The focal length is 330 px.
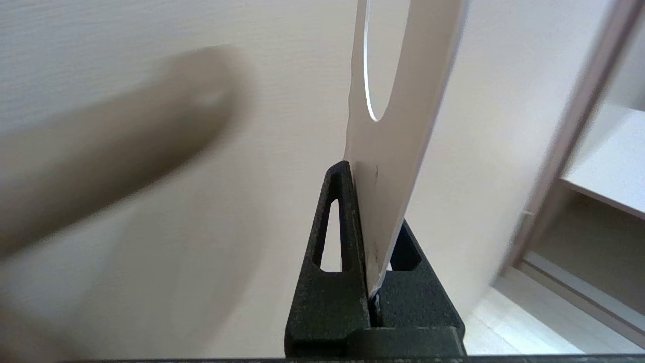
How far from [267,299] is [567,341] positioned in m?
1.017

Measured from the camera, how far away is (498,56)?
367mm

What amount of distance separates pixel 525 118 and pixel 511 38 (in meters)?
0.198

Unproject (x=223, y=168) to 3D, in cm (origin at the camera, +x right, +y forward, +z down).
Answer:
(-5.7, 19.1, -1.0)

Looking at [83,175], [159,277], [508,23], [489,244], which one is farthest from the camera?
[489,244]

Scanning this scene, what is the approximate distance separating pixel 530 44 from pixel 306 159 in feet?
1.204

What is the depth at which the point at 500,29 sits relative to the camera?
34.6 centimetres

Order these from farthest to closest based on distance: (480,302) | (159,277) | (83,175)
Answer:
(480,302) > (159,277) > (83,175)

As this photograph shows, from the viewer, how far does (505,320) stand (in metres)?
0.960

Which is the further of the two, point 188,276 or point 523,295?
point 523,295

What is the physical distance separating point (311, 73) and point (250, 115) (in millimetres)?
48

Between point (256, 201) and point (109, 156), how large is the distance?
0.090 meters

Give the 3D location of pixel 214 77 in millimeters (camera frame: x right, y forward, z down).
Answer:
(-55, 166, -55)

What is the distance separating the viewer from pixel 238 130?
0.617 ft

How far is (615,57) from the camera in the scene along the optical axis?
619 millimetres

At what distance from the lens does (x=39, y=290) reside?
15.6 cm

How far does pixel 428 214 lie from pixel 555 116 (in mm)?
427

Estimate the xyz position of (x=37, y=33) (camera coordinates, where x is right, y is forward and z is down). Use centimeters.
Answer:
(-10.3, 11.8, -5.5)

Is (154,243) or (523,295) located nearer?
(154,243)

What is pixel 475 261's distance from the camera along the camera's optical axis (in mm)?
720

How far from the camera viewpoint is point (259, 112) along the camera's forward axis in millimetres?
192

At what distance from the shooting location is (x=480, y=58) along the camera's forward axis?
13.45 inches

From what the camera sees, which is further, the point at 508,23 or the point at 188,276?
the point at 508,23
